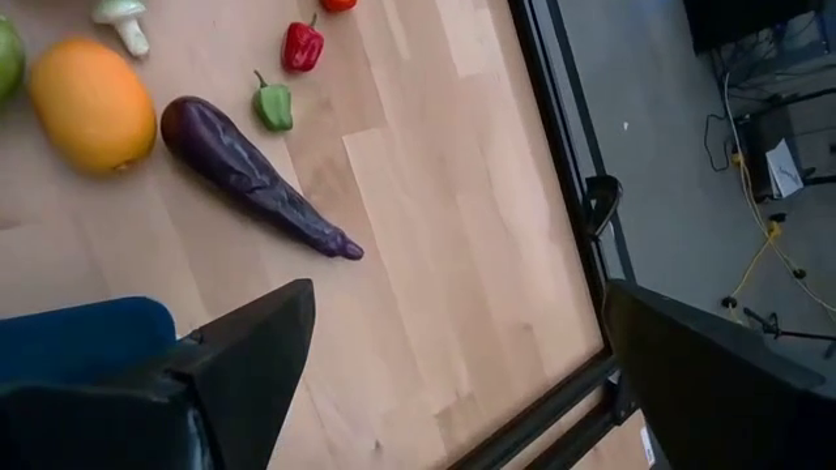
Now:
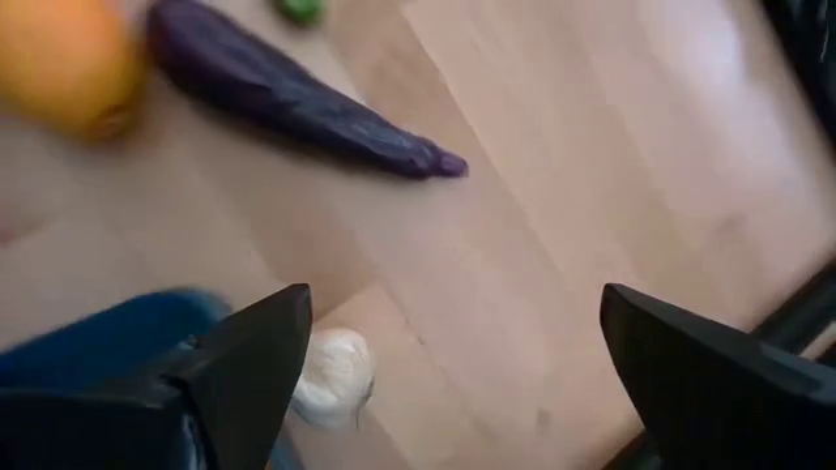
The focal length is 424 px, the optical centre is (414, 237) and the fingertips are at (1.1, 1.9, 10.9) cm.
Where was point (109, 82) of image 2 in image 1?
[137, 143]
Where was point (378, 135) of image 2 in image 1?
[309, 220]
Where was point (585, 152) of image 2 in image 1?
[443, 262]
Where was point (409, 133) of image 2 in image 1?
[329, 223]
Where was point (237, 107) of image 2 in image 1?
[219, 182]
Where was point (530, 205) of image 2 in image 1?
[400, 291]
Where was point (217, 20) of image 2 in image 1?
[221, 121]
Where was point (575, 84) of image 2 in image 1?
[444, 215]
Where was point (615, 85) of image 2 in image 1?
[470, 222]
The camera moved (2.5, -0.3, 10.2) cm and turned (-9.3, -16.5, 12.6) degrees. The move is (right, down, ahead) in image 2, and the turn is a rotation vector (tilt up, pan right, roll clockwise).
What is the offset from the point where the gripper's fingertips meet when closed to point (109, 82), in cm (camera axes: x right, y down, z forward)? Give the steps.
Match in image 1: (137, 143)
Lens distortion: small
Corrected for the turn = (137, 143) rotated by (9.3, 16.5, -12.6) degrees = (261, 131)
Disparity in x = 261 - 109 = 152 px
Pixels from centre = 261 - 414 = -153 px
Depth = (focal length · move right - pixels from centre · move ahead) / disparity = (424 · 2.5 - (-153) · 10.2) / 152 = (1060 - (-1560.6)) / 152 = 2620.6 / 152 = 17.2 cm
Right of the camera ≈ -12.6 cm
Down from the camera ≈ -6.4 cm
Offset = (right, down, depth) - fingertips = (-12.6, -6.4, 17.2) - (1.1, 1.9, 10.9) = (-13.7, -8.3, 6.3) cm
Would the fingertips close on that exact spot? no
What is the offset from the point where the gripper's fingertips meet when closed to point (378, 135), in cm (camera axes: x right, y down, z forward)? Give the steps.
Match in image 1: (309, 220)
Lens distortion: small
Corrected for the turn = (309, 220) rotated by (9.3, 16.5, -12.6) degrees = (423, 162)
Disparity in x = 423 - 378 = 45 px
Pixels from centre = 423 - 414 = 9 px
Depth = (focal length · move right - pixels from centre · move ahead) / disparity = (424 · 2.5 - 9 · 10.2) / 45 = (1060 - 91.8) / 45 = 968.2 / 45 = 21.5 cm
Right of the camera = (x - centre x) · depth / focal length = (378 - 414) · 21.5 / 424 = -1.8 cm
Down from the camera = (y - centre y) · depth / focal length = (135 - 237) · 21.5 / 424 = -5.2 cm
Offset = (right, down, depth) - fingertips = (-1.8, -5.2, 21.5) - (1.1, 1.9, 10.9) = (-2.9, -7.1, 10.6) cm
Would the fingertips close on that exact spot? no
